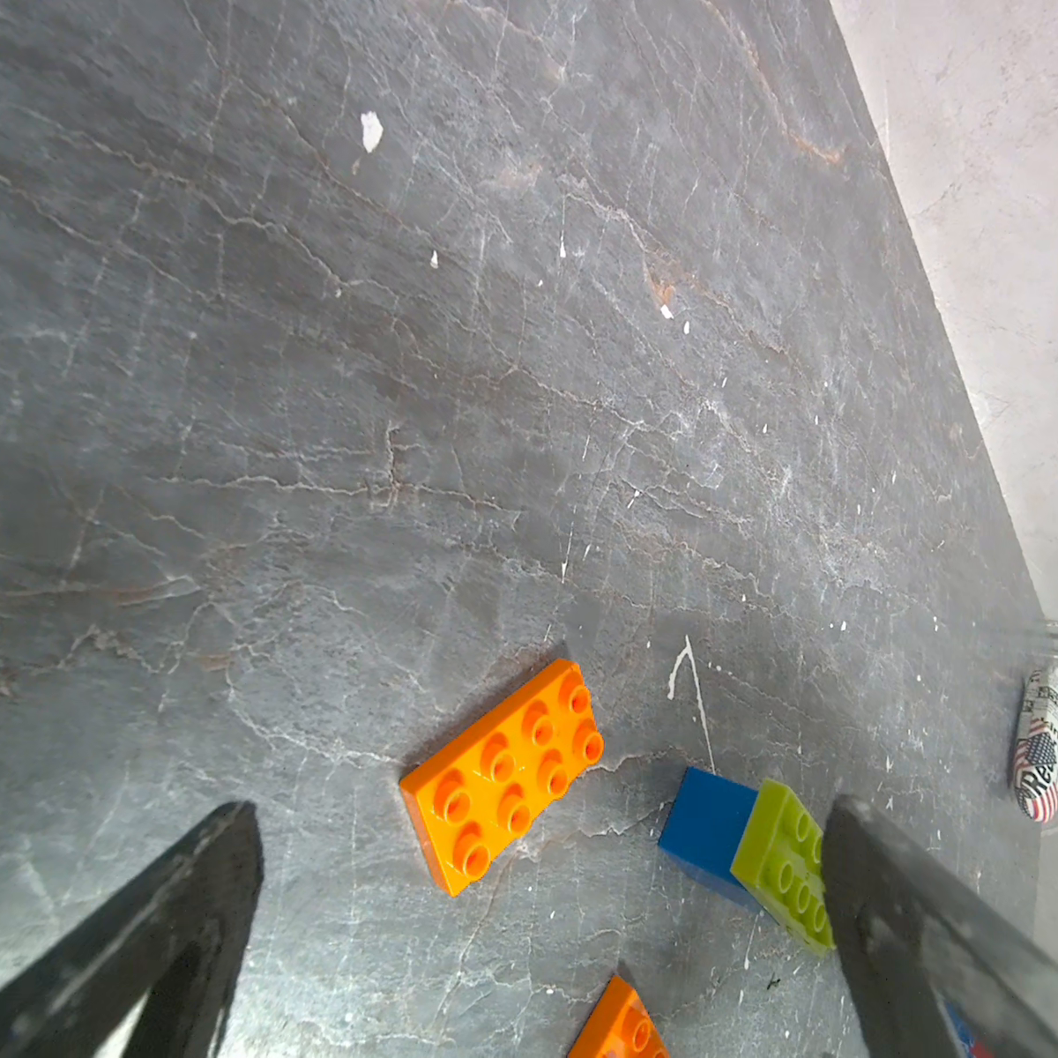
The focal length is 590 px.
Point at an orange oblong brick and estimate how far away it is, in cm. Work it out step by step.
Location: (480, 791)
Opposite edges: (420, 844), (592, 711)
Apparent size = √((592 - 420)² + (844 - 711)²) = 217 px
Physical size ≈ 6.4 cm
Distance = focal length × physical size / apparent size = 590 × 6.4 / 217 = 17.4 cm
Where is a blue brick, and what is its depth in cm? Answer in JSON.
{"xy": [715, 802], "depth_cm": 22.3}
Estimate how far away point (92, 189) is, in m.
0.119
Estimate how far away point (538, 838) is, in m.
0.190
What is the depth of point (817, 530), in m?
0.325
